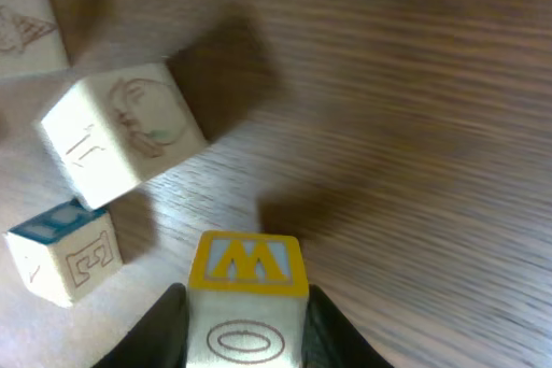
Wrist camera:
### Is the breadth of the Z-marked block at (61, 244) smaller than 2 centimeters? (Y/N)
N

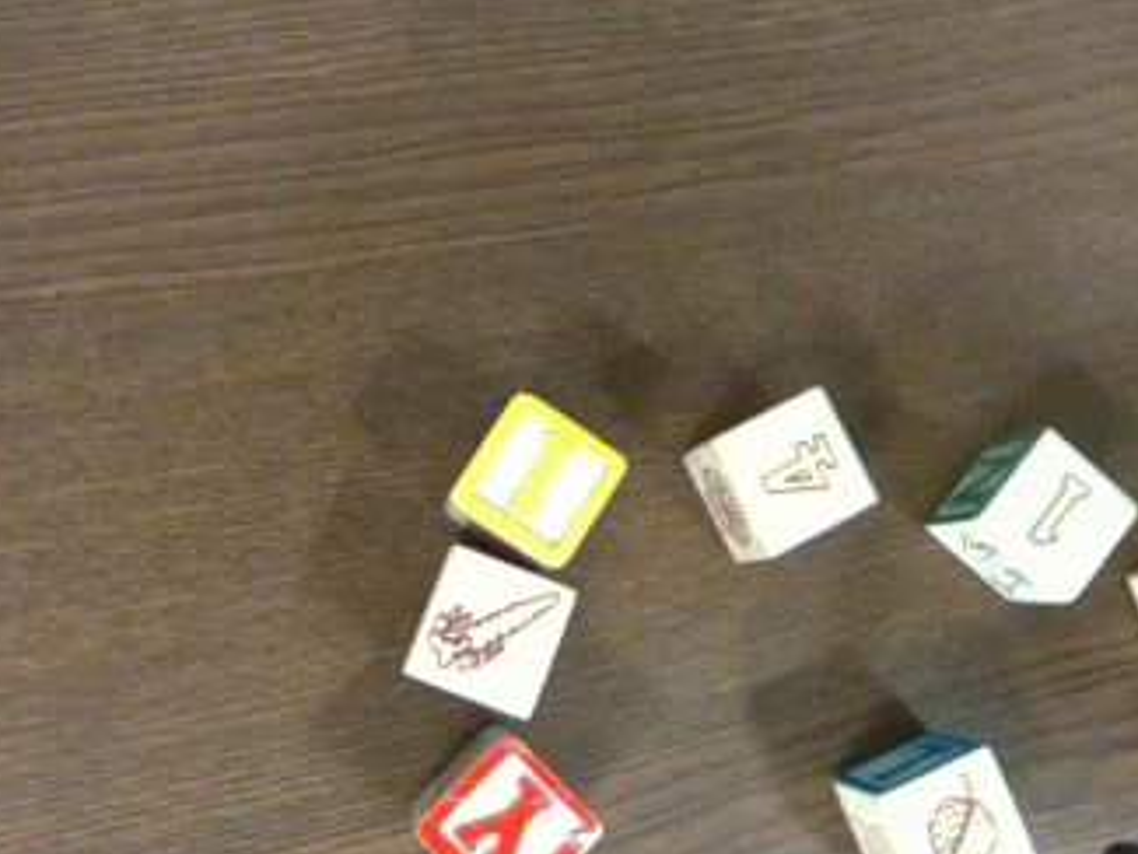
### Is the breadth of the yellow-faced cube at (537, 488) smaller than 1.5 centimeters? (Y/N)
N

